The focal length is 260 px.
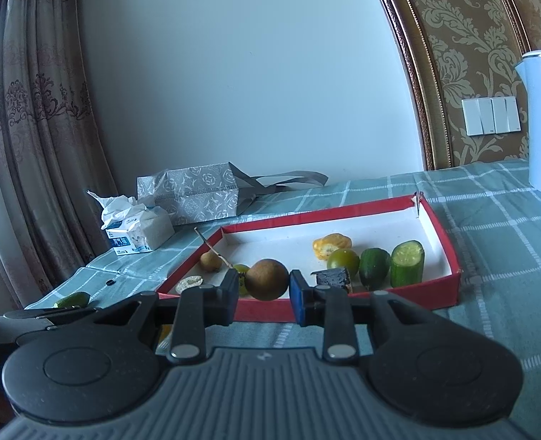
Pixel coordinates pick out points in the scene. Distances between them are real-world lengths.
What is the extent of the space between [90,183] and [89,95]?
47.2 cm

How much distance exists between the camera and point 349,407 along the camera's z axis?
1.58 inches

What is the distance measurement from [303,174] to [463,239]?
1.286ft

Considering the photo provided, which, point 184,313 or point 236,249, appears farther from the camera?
point 236,249

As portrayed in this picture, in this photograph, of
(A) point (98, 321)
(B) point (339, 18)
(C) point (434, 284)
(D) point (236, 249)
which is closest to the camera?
(A) point (98, 321)

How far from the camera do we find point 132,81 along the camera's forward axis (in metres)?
0.875

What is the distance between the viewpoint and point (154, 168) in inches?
39.59

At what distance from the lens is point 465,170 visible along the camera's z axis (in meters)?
0.440

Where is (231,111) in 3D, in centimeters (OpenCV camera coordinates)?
(-12.3, -34.4, 79.3)

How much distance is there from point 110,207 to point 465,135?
2.779 ft

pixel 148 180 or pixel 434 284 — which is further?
pixel 148 180

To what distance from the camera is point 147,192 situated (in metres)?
0.612

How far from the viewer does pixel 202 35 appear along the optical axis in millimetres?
711

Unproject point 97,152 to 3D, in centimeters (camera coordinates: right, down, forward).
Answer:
(-80.9, -30.8, 103.1)

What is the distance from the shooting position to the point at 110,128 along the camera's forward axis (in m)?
1.013

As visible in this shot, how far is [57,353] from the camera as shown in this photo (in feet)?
0.141

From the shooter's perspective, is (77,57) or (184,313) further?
(77,57)

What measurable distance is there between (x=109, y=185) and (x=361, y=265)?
1209 millimetres

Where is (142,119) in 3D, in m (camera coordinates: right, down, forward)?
(-0.513, -0.401, 0.930)

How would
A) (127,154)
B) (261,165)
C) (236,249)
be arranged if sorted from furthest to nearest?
(127,154) → (261,165) → (236,249)

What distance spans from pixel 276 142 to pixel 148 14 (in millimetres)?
754

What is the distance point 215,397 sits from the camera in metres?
0.043

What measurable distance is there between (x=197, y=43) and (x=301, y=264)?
0.814 m
